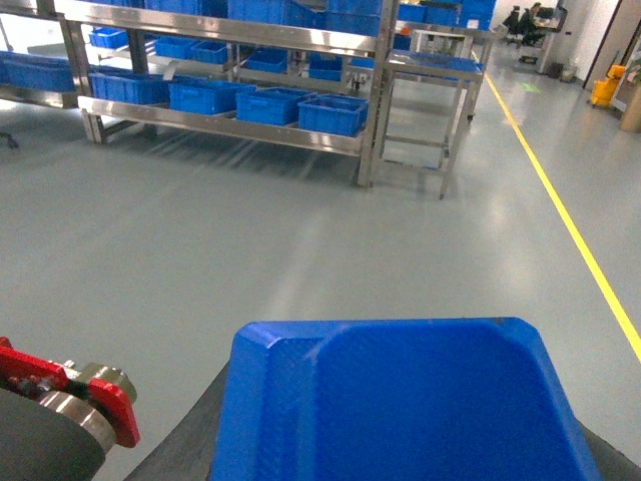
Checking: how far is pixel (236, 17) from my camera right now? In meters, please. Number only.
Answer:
2.18
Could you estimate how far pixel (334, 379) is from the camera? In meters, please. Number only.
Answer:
0.06
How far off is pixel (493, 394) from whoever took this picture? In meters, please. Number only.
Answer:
0.06
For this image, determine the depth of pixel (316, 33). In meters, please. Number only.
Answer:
2.08
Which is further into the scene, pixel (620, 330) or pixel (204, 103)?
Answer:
pixel (204, 103)
